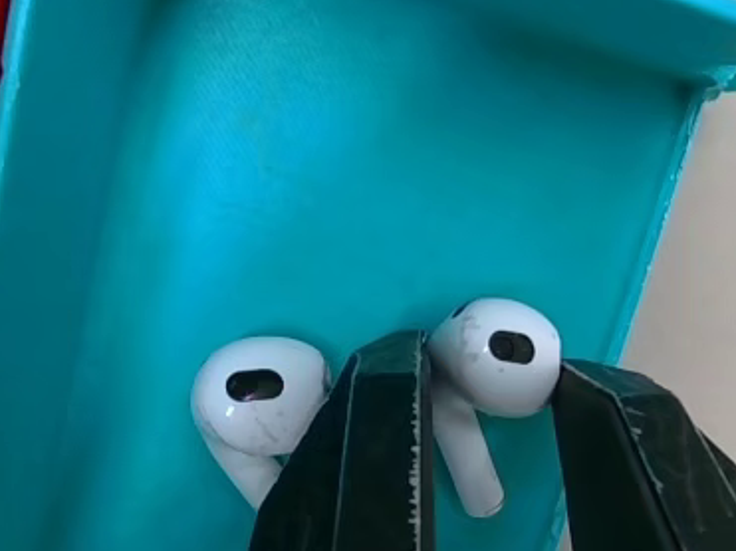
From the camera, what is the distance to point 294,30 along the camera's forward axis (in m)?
0.100

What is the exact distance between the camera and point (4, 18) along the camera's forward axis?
6.9cm

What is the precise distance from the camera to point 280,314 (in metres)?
0.104

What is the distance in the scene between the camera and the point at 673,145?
10.1 centimetres

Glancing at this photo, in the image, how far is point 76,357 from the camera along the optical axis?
10.3 centimetres

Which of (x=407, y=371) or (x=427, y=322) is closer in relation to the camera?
(x=407, y=371)

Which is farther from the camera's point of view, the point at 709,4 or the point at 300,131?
the point at 300,131

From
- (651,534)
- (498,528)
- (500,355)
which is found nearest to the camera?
(651,534)

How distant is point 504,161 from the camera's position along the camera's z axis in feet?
0.333

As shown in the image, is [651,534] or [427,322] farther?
[427,322]

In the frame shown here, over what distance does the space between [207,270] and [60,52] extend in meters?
0.035

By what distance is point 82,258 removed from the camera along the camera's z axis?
9.6cm

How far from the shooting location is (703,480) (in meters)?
0.067

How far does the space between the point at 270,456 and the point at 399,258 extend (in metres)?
0.030

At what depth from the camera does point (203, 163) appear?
10.2 centimetres

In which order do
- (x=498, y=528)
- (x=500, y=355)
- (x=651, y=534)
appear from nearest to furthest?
(x=651, y=534) → (x=500, y=355) → (x=498, y=528)

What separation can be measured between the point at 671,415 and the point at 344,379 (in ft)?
0.111

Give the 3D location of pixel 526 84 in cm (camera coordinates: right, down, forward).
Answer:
(2.0, -2.4, 10.0)

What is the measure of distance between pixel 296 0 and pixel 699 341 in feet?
0.231

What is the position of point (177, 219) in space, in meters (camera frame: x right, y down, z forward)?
(-0.024, -0.007, 0.103)

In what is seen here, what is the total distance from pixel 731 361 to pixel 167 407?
0.078m

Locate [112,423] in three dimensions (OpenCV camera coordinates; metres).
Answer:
(-0.034, 0.020, 0.106)
